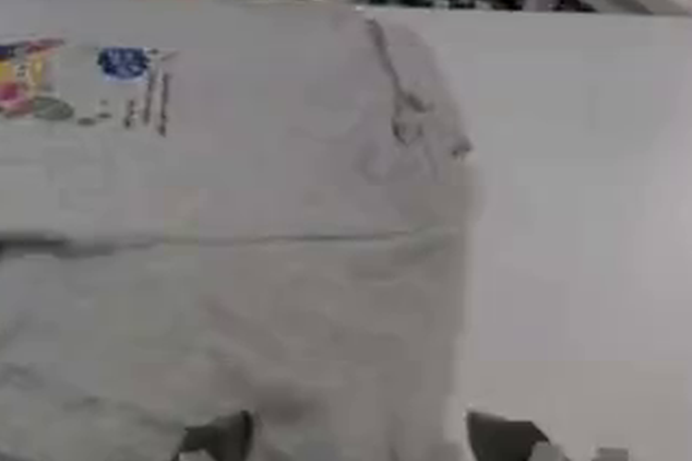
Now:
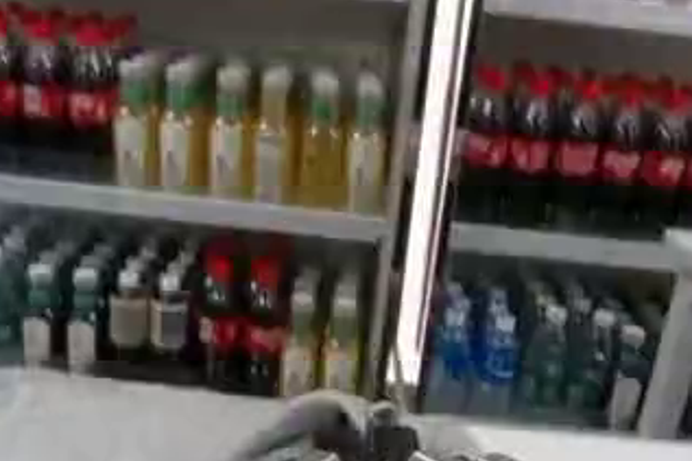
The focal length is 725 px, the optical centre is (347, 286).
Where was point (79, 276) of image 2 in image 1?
hidden
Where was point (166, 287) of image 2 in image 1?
hidden
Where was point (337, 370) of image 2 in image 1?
hidden
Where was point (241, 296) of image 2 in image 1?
hidden
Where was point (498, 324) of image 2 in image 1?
hidden
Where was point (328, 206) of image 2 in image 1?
out of view
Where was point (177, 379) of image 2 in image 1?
hidden
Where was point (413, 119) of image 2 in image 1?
out of view
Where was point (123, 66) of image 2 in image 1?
out of view
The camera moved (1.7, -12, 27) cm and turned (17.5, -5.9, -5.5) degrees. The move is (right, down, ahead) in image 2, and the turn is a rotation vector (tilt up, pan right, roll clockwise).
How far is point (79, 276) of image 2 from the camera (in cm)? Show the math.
In image 1: hidden, so can't triangulate
Estimated depth ≈ 117.3 cm
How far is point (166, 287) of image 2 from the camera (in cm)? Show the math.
In image 1: hidden, so can't triangulate
Estimated depth ≈ 117.0 cm
